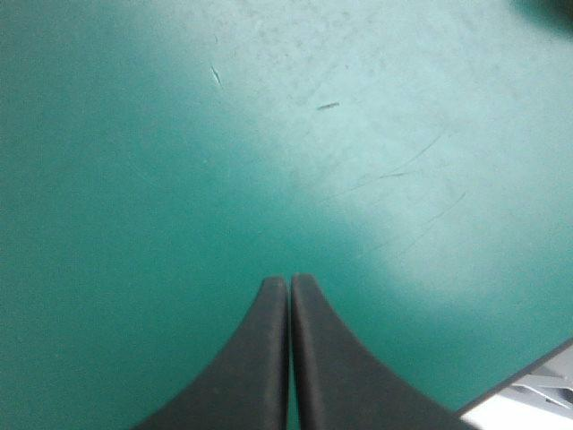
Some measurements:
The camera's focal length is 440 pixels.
distance camera the spot at <359, 270>
Answer: 17.3 cm
How far from the spot at <248, 141> is the spot at <400, 215>?
Answer: 6.7 cm
Work out how far the spot at <336, 302> is from the camera's viewpoint.
Answer: 17.3 cm
How far is the spot at <400, 215> from me, looking through this camera?
Answer: 17.2 cm
Is the separation between the spot at <117, 170> and the camera under 8 cm? Return a boolean.
Answer: False
Estimate how far from the lens the spot at <86, 224> is.
Answer: 19.1 cm
Distance from the spot at <322, 227> to the spot at <359, 270>?
Answer: 2.2 cm
Depth of the spot at <322, 227> from the viewer?
Answer: 17.5 cm
